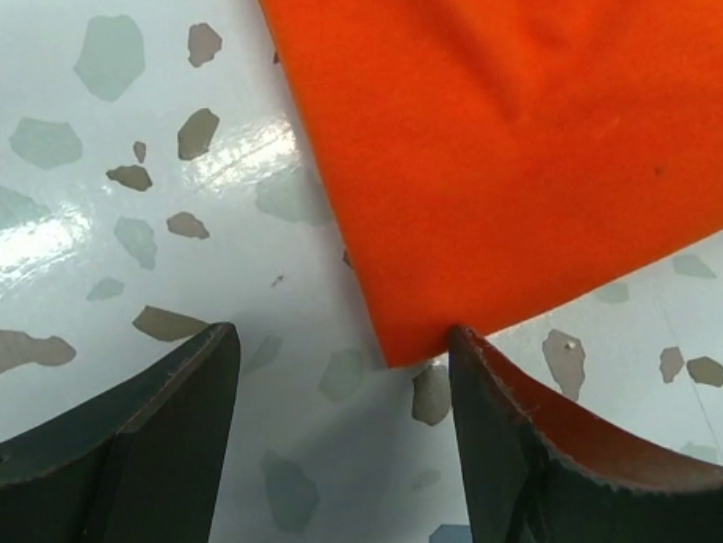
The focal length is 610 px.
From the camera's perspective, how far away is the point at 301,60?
0.144 m

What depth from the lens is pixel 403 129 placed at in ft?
0.491

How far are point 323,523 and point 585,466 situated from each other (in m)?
0.106

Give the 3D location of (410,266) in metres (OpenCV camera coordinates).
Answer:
(0.012, -0.002, 0.153)

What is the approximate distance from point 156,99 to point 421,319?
85 millimetres

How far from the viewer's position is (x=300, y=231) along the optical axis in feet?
0.513

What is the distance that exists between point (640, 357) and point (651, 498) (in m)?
0.142

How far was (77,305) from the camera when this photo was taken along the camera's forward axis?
0.147m

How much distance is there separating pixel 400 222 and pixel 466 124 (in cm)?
3.0

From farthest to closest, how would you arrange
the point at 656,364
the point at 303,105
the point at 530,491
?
the point at 656,364
the point at 303,105
the point at 530,491

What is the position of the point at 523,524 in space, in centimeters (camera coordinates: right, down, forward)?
(2.1, 3.3, 8.2)

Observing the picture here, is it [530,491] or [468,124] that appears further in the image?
[468,124]

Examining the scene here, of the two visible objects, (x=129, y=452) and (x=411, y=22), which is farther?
(x=411, y=22)

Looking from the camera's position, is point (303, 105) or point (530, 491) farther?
point (303, 105)

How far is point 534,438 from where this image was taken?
0.082 m

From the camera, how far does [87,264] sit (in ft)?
0.484

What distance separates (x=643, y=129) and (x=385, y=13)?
0.072 meters

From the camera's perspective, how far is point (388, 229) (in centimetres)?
15.1

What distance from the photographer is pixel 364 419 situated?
6.33 inches

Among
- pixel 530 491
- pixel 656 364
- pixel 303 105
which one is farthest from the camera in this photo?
pixel 656 364

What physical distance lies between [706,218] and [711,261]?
0.097 ft

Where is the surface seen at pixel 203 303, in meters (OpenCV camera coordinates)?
(-0.039, 0.008, 0.152)

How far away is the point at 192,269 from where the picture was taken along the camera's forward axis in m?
0.152
